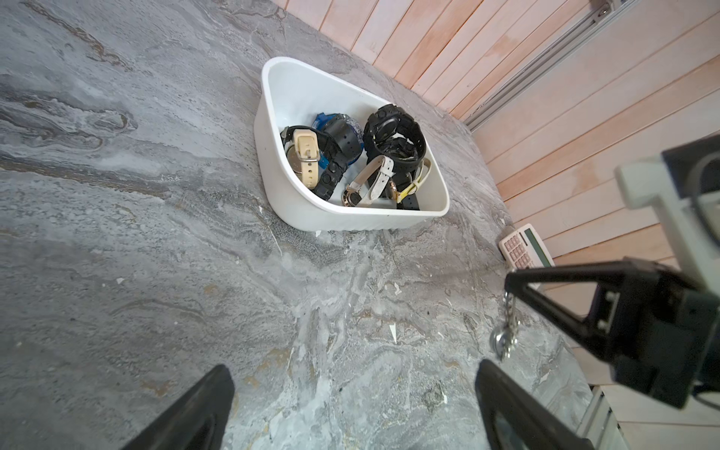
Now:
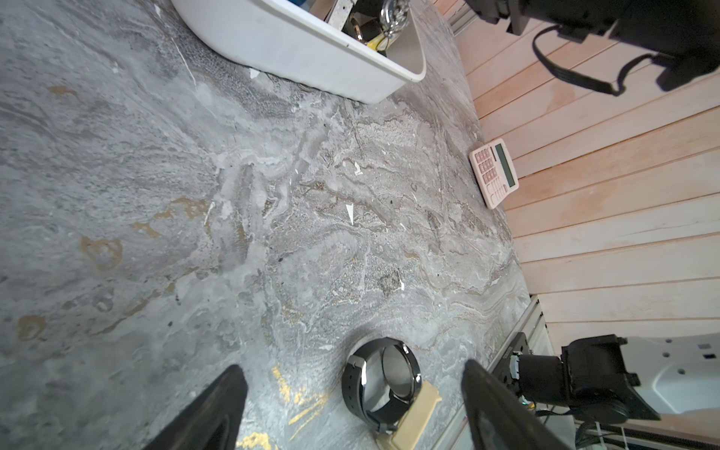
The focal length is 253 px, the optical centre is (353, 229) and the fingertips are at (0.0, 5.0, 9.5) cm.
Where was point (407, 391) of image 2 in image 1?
out of view
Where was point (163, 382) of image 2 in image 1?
out of view
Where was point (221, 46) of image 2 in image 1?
[299, 227]
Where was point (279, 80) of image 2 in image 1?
[335, 231]
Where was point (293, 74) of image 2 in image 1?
[346, 229]
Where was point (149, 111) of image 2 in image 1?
[255, 286]
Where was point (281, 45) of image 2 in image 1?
[338, 221]
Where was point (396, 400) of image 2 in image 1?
out of view
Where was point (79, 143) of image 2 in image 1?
[217, 323]
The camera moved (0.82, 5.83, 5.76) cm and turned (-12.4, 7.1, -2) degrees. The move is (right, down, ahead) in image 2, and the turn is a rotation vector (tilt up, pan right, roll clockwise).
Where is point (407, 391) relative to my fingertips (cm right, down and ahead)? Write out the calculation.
In image 1: out of view, so can't triangulate
Estimated depth ≈ 19.2 cm
Right of the camera ≈ 4.1 cm
Down from the camera ≈ 11.5 cm
Offset = (right, down, depth) - fingertips = (4.1, 11.5, 19.2) - (0.0, 5.0, 9.5) = (4.1, 6.5, 9.7) cm
Between the fingers? no
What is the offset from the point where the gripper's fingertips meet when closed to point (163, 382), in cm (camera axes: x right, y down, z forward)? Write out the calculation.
In image 1: out of view, so can't triangulate
Estimated depth ≈ 12.0 cm
Right of the camera ≈ -9.1 cm
Down from the camera ≈ 6.8 cm
Offset = (right, down, depth) - fingertips = (-9.1, 6.8, 12.0) - (0.0, 5.0, 9.5) = (-9.1, 1.8, 2.5) cm
Between the fingers? no
